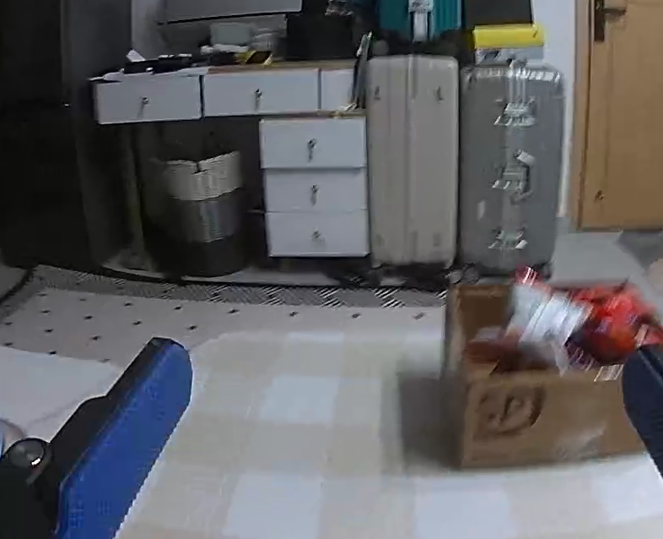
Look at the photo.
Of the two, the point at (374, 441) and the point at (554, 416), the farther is the point at (374, 441).
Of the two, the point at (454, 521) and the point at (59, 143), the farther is the point at (59, 143).
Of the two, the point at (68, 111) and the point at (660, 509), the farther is the point at (68, 111).
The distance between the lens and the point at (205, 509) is 18.9 inches.
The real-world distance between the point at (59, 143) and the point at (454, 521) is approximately 86.9 inches.
